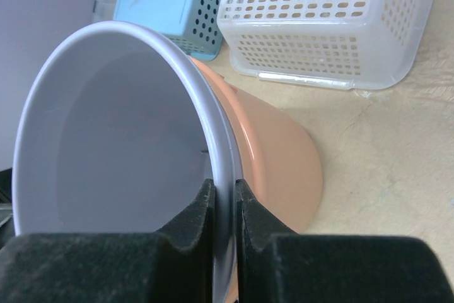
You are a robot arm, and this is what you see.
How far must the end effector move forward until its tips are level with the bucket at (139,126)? About 5 in
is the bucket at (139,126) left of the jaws Yep
